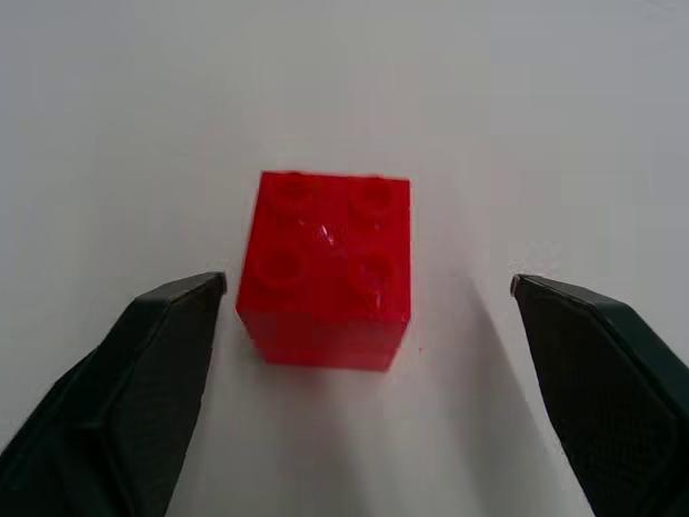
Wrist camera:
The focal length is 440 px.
red cube (x, y): x=327, y=269
viewer distance to pixel x=398, y=245: 3.5 inches
pixel x=452, y=322 z-depth: 4.6 inches
